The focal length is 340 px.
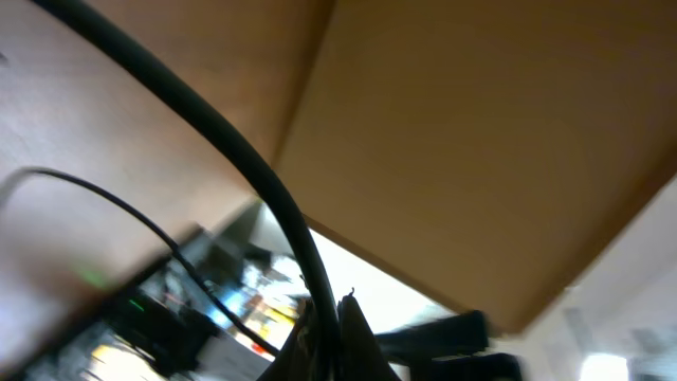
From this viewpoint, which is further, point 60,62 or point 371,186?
point 371,186

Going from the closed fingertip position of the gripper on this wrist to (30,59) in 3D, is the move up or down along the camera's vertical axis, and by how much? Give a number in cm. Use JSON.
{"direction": "up", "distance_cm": 12.5}

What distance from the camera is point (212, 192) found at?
2.075ft

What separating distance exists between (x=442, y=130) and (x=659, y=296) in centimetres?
281.0

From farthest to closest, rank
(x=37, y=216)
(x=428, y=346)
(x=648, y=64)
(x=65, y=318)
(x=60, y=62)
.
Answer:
(x=648, y=64)
(x=65, y=318)
(x=37, y=216)
(x=60, y=62)
(x=428, y=346)

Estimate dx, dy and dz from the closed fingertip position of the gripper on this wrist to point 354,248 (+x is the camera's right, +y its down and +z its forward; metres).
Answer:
(0.046, 0.131, 0.896)

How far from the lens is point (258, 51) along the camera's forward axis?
539 millimetres

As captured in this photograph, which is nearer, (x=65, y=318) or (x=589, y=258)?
(x=65, y=318)

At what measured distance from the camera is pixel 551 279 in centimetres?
87.0

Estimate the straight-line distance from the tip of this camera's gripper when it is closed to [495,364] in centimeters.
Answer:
14.3

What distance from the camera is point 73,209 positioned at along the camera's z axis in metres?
0.337

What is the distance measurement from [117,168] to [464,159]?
0.703 metres

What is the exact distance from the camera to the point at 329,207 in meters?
0.968

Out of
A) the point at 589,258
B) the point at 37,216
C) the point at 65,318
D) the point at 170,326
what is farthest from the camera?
the point at 589,258

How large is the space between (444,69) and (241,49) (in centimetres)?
46.6

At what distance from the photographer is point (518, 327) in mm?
945

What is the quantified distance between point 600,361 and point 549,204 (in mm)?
2902

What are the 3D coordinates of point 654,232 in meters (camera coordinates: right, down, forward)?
(2.153, 0.282, 2.323)

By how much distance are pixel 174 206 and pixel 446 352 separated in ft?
1.544

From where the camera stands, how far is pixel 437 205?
878 mm

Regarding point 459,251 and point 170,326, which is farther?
point 459,251

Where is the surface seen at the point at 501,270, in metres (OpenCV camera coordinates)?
(0.426, 0.208, 0.895)

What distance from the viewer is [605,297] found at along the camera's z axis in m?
2.593

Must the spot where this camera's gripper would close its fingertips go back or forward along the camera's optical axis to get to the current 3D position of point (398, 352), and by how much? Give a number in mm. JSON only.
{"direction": "forward", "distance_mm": 82}

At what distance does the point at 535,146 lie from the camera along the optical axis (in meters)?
0.765

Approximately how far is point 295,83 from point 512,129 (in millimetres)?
496

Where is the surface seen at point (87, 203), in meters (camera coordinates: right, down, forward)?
(-0.261, 0.013, 0.352)
